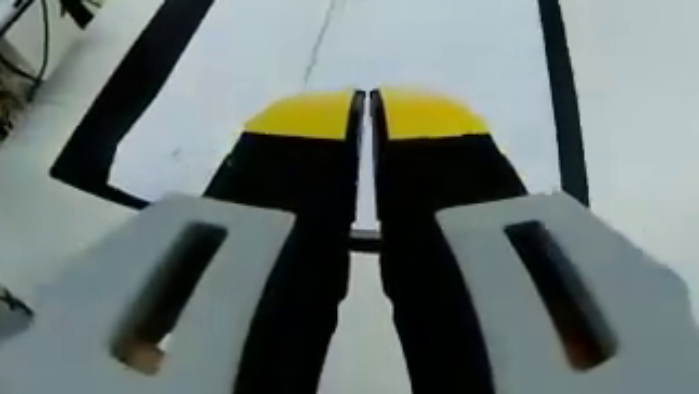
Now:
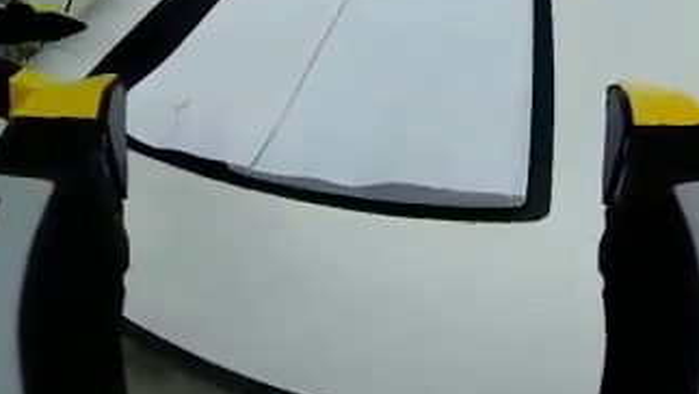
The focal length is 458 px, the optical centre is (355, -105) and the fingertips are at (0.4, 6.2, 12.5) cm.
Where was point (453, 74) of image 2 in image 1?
[461, 80]
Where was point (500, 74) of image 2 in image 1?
[514, 72]
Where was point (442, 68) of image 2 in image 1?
[448, 74]
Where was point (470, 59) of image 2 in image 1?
[477, 60]
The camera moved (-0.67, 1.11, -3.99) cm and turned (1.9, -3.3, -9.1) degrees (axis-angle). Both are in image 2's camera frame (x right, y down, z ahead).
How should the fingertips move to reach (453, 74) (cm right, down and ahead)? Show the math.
Same point in image 1: (461, 80)
Lens distortion: significant, but it mostly cancels in the depth
Without the rotation = (461, 80) rotated by (-1.9, 3.3, 9.1) degrees = (458, 118)
Disparity in y = 118 − 74 = 44 px
Pixels from centre = 118 − (-105) = 223 px
Depth = (focal length × move down − pixels from centre × move ahead) / disparity = (458 × 1.11 − 223 × (-3.99)) / 44 = (508.38 − (-889.77)) / 44 = 1398.15 / 44 = 31.8 cm
Right of the camera ≈ 7.3 cm
Down from the camera ≈ 13.4 cm
From the fingertips = (right, down, depth) − fingertips = (7.3, 13.4, 31.8) − (0.4, 6.2, 12.5) = (6.9, 7.2, 19.3) cm
Between the fingers? no
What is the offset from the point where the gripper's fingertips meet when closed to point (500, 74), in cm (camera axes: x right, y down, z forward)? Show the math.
Same point in image 1: (514, 72)
Lens distortion: significant, but it mostly cancels in the depth
Without the rotation = (514, 72) rotated by (-1.9, 3.3, 9.1) degrees = (514, 119)
Disparity in y = 119 − 74 = 45 px
Pixels from centre = 119 − (-105) = 224 px
Depth = (focal length × move down − pixels from centre × move ahead) / disparity = (458 × 1.11 − 224 × (-3.99)) / 45 = (508.38 − (-893.76)) / 45 = 1402.14 / 45 = 31.2 cm
Right of the camera ≈ 10.8 cm
Down from the camera ≈ 13.4 cm
From the fingertips = (right, down, depth) − fingertips = (10.8, 13.4, 31.2) − (0.4, 6.2, 12.5) = (10.4, 7.2, 18.7) cm
Between the fingers? no
